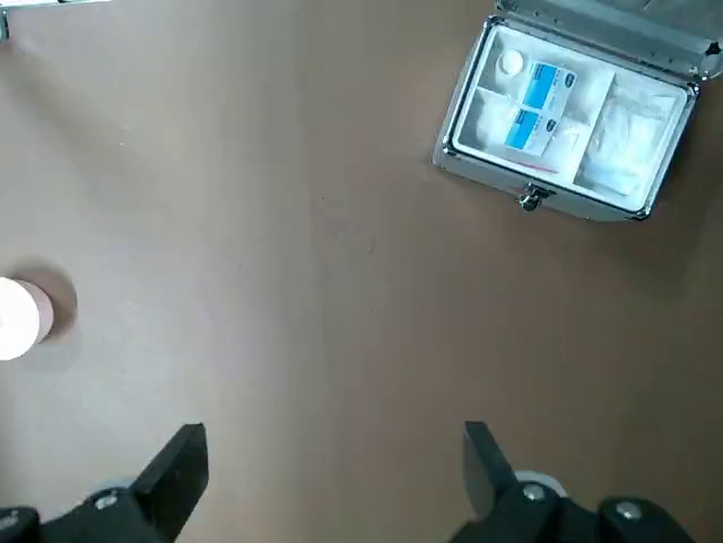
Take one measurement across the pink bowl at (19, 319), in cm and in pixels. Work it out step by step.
Real size ≈ 9.9 cm
Edges: (27, 282), (27, 351)
Size in the image = 351 - 282 = 69 px
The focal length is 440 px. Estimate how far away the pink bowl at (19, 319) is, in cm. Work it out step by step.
Depth = focal length * real size / size in the image = 440 * 9.9 / 69 = 63.1 cm
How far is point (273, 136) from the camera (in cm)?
61.2
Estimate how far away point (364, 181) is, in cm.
61.3
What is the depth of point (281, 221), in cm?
62.4
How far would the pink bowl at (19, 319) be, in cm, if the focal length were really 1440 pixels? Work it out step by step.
Depth = focal length * real size / size in the image = 1440 * 9.9 / 69 = 206.6 cm
